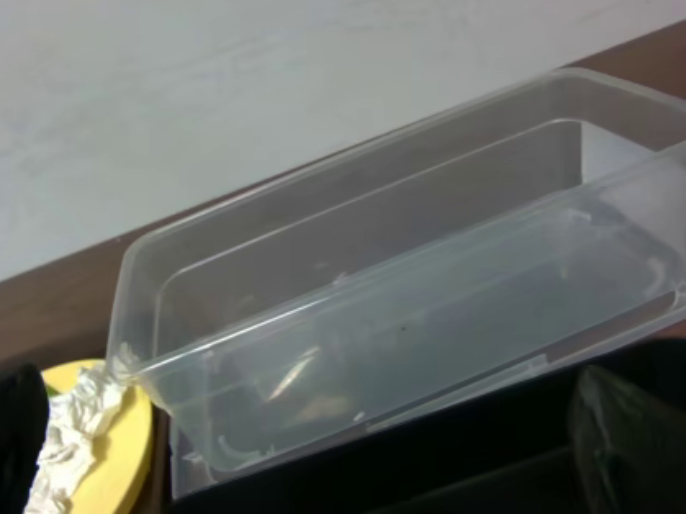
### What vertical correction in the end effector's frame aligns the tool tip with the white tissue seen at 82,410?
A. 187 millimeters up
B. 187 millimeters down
B

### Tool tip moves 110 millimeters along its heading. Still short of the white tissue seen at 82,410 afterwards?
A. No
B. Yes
B

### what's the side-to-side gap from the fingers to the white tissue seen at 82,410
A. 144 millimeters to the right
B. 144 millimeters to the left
B

